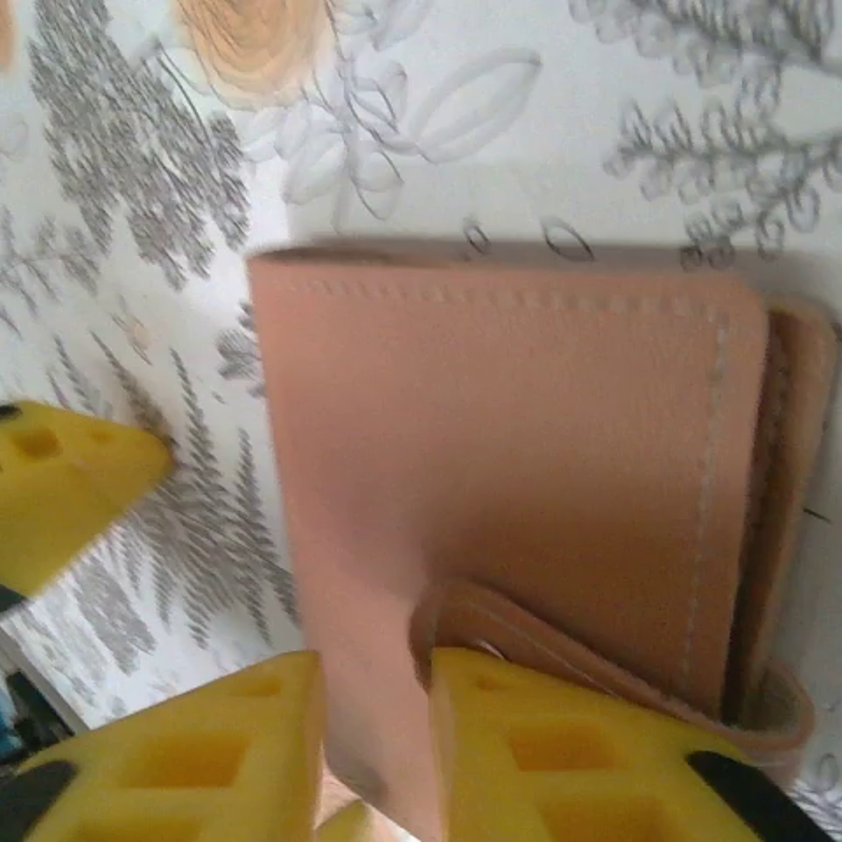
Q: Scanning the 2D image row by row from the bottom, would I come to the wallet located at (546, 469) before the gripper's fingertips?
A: no
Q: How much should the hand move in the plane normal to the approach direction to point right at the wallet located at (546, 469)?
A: right by 1.8 centimetres, then up by 3.5 centimetres
